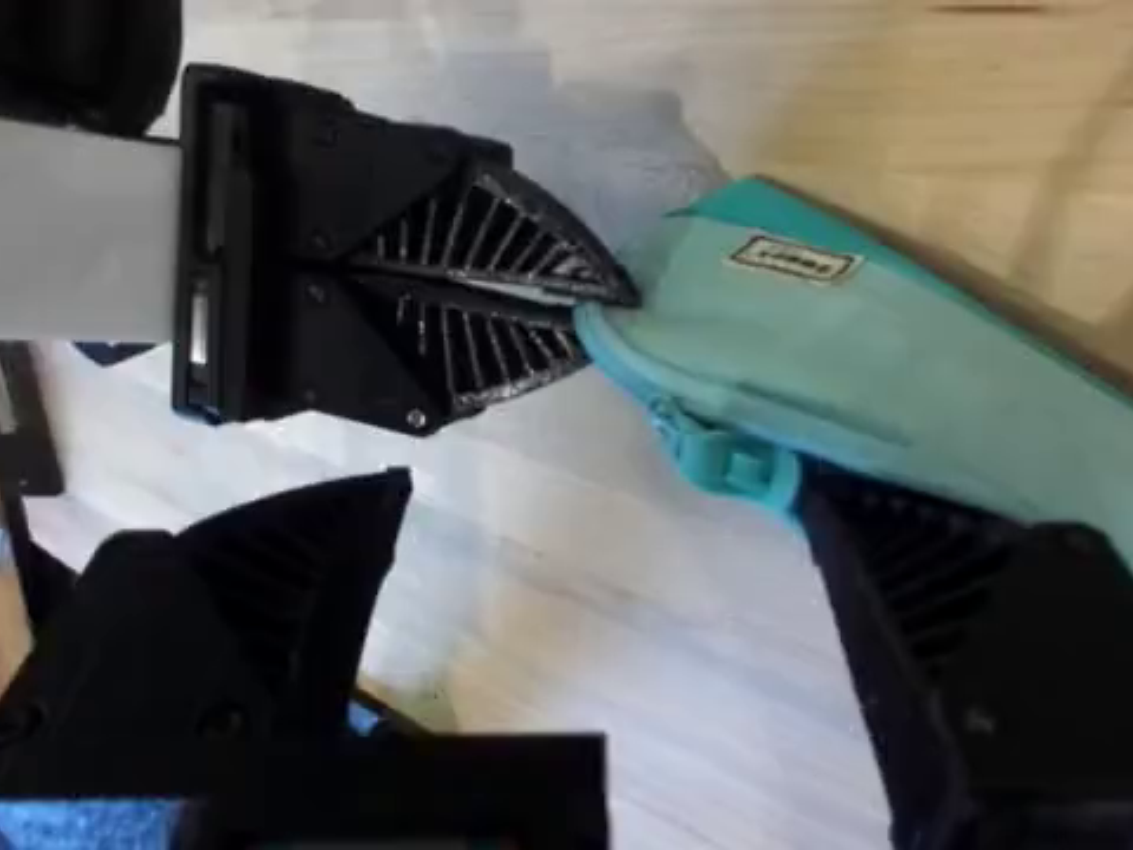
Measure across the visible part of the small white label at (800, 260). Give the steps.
Actual size ≈ 3.2 cm
Endpoints: (739, 247), (850, 271)
Apparent size = √((850 - 739)² + (271 - 247)²) = 114 px
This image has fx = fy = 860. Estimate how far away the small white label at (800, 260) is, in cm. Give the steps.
Depth = focal length × actual size / apparent size = 860 × 3.2 / 114 = 24.1 cm
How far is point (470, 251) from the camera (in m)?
0.244
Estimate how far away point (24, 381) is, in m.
0.712
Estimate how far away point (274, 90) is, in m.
0.242
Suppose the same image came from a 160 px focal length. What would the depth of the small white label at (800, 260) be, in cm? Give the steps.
Depth = focal length × actual size / apparent size = 160 × 3.2 / 114 = 4.5 cm
